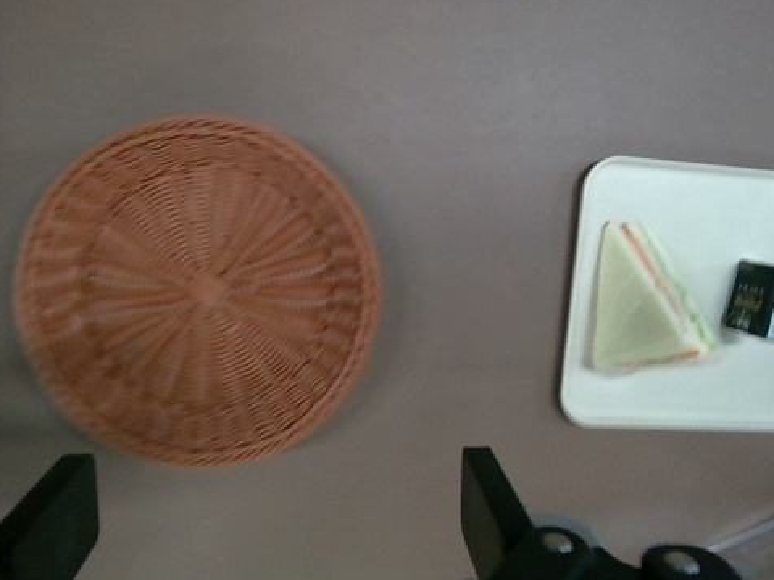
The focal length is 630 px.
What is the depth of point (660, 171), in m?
0.610
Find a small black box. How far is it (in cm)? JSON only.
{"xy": [763, 302], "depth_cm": 59.2}
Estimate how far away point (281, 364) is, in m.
0.565
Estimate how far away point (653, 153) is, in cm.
61.0
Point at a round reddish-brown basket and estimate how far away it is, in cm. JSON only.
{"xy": [199, 289], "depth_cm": 55.3}
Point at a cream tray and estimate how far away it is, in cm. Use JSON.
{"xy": [752, 389], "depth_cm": 64.7}
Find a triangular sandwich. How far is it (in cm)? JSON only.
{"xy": [642, 305], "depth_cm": 55.8}
